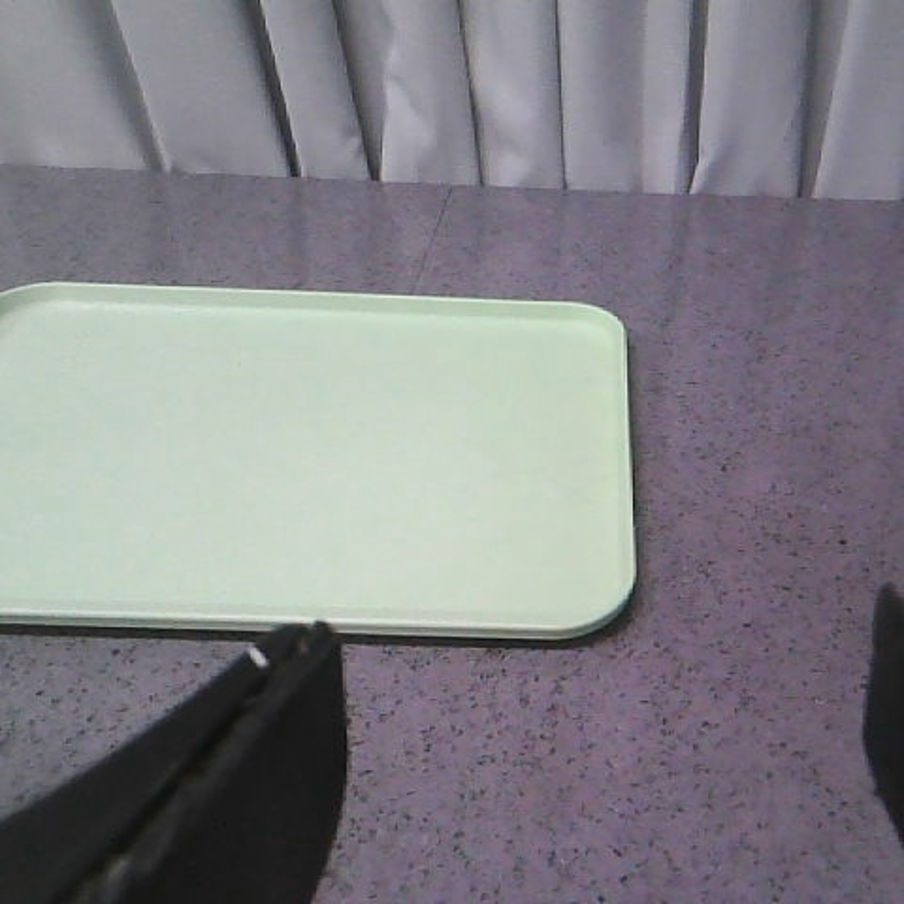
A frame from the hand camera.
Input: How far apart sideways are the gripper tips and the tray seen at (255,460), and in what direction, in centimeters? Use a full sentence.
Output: Lining my fingers up with the tray seen at (255,460) takes a sideways move of 16.3 cm left.
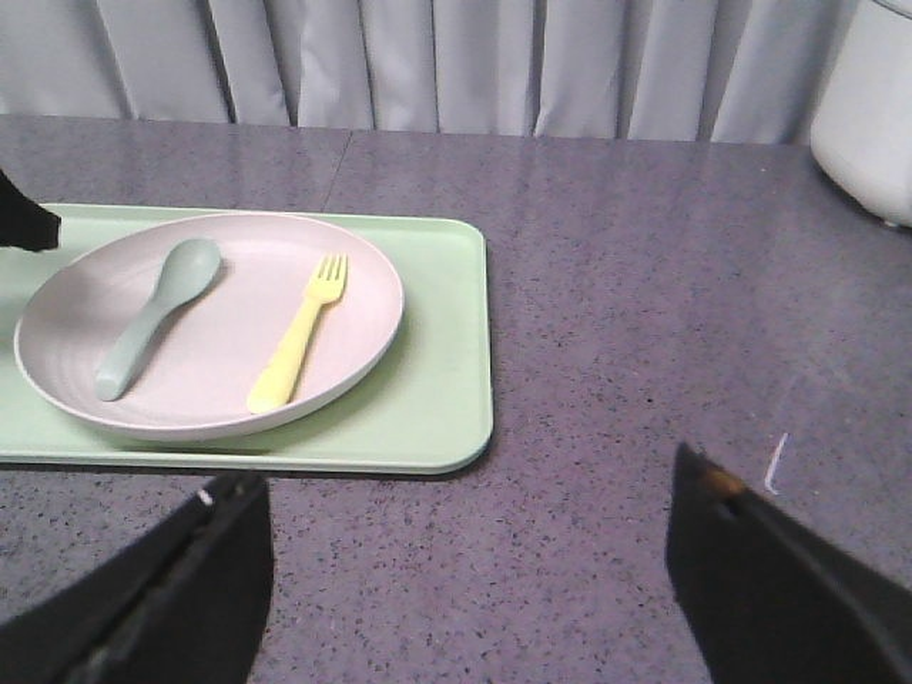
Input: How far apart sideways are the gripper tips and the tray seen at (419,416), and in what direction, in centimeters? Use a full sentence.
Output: Lining my fingers up with the tray seen at (419,416) takes a sideways move of 2.3 cm left.
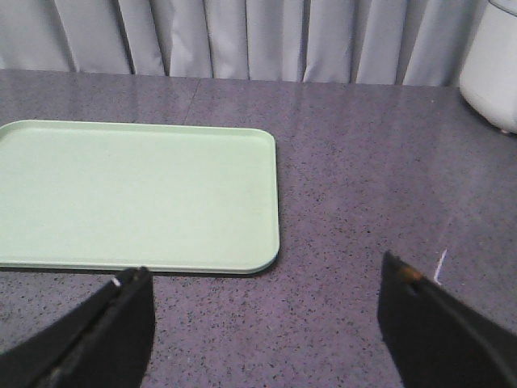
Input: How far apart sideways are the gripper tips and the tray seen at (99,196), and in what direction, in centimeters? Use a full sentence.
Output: Lining my fingers up with the tray seen at (99,196) takes a sideways move of 18.1 cm left.
